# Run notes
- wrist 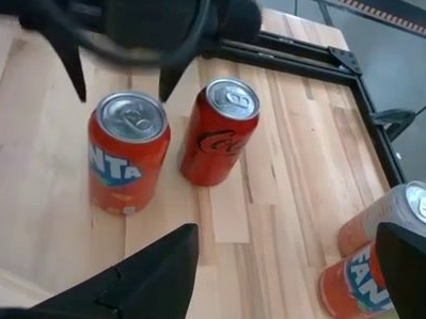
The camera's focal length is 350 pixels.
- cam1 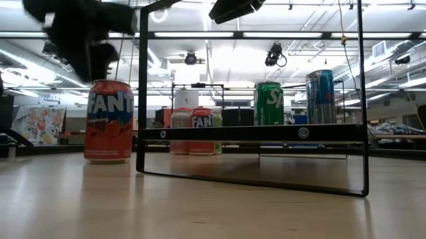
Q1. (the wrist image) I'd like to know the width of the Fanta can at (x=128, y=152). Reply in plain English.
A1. In reality, the Fanta can at (x=128, y=152) is 6.2 cm wide.

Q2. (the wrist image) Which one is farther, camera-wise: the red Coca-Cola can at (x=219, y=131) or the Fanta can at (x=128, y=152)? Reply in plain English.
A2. Of the two, the red Coca-Cola can at (x=219, y=131) and the Fanta can at (x=128, y=152), the farther is the red Coca-Cola can.

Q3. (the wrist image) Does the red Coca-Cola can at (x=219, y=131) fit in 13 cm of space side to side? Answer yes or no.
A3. Yes.

